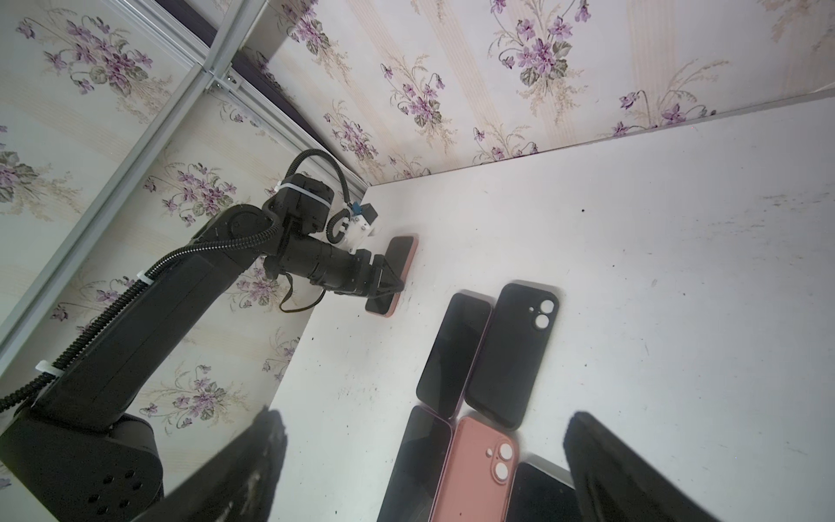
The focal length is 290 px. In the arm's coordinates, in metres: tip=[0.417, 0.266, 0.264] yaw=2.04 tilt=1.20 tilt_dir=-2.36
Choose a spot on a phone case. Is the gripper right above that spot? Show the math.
Phone case: pixel (474, 492)
Going straight down, the gripper lands at: (599, 461)
Error right in the picture ≈ -0.128 m
Error up in the picture ≈ -0.020 m
Picture right, in the arm's axes = (cos(yaw), sin(yaw)) = (cos(2.04), sin(2.04)) = (-0.452, 0.892)
Picture up, in the arm's axes = (-sin(yaw), cos(yaw)) = (-0.892, -0.452)
Move = error right · picture right + error up · picture up = -0.128 · (-0.452, 0.892) + (-0.020) · (-0.892, -0.452) = (0.076, -0.105) m
Goal = tip + move = (0.417, 0.266) + (0.076, -0.105) = (0.493, 0.161) m
Length of the move = √(0.076² + (-0.105)²) = 0.130 m
Lined up (within 0.02 m)? 0.130 ≥ 0.02, so no
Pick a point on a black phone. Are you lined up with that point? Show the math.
Black phone: pixel (448, 366)
Going straight down, the gripper lands at: (599, 461)
Error right in the picture ≈ -0.147 m
Error up in the picture ≈ 0.105 m
Picture right, in the arm's axes = (cos(yaw), sin(yaw)) = (cos(2.04), sin(2.04)) = (-0.452, 0.892)
Picture up, in the arm's axes = (-sin(yaw), cos(yaw)) = (-0.892, -0.452)
Move = error right · picture right + error up · picture up = -0.147 · (-0.452, 0.892) + 0.105 · (-0.892, -0.452) = (-0.027, -0.179) m
Goal = tip + move = (0.417, 0.266) + (-0.027, -0.179) = (0.390, 0.087) m
Length of the move = √((-0.027)² + (-0.179)²) = 0.181 m
Lined up (within 0.02 m)? 0.181 ≥ 0.02, so no
